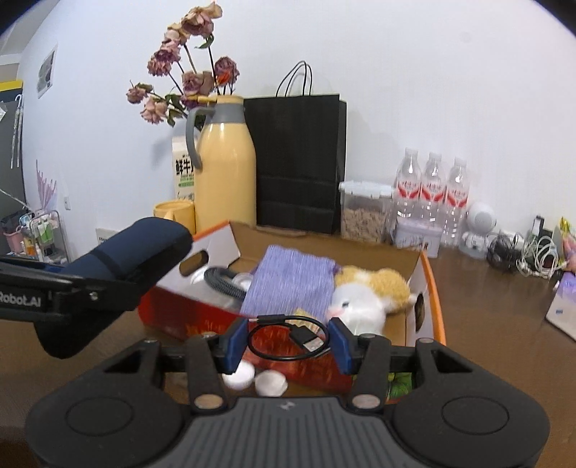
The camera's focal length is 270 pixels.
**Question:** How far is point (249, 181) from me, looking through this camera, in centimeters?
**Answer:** 54.5 cm

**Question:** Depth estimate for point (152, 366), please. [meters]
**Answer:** 0.069 m

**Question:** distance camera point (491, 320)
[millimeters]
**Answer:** 314 mm

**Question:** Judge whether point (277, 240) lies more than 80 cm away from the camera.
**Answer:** no

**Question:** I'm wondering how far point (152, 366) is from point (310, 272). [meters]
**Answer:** 0.265 m

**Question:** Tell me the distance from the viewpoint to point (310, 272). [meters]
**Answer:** 0.325 m

